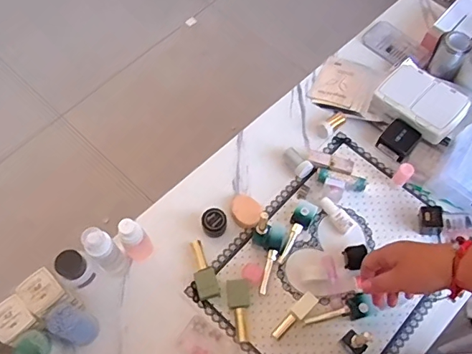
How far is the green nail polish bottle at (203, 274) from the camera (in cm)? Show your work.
Endpoints: (195, 240), (210, 298)
Actual size ≈ 9.0 cm
Size in pixels = sqrt((210 - 195)^2 + (298 - 240)^2) = 60 px
Focal length ≈ 460 px
Depth = focal length * actual size / size in pixels = 460 * 9.0 / 60 = 69.0 cm
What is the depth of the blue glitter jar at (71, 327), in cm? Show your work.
Endpoints: (48, 312), (96, 337)
Actual size ≈ 7.4 cm
Size in pixels = sqrt((96 - 48)^2 + (337 - 312)^2) = 54 px
Depth = focal length * actual size / size in pixels = 460 * 7.4 / 54 = 63.0 cm
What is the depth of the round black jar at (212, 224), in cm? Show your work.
Endpoints: (213, 207), (213, 238)
Actual size ≈ 4.8 cm
Size in pixels = 238 - 207 = 31 px
Depth = focal length * actual size / size in pixels = 460 * 4.8 / 31 = 71.2 cm
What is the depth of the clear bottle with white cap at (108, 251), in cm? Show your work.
Endpoints: (85, 230), (125, 274)
Actual size ≈ 8.4 cm
Size in pixels = sqrt((125 - 85)^2 + (274 - 230)^2) = 59 px
Depth = focal length * actual size / size in pixels = 460 * 8.4 / 59 = 65.5 cm
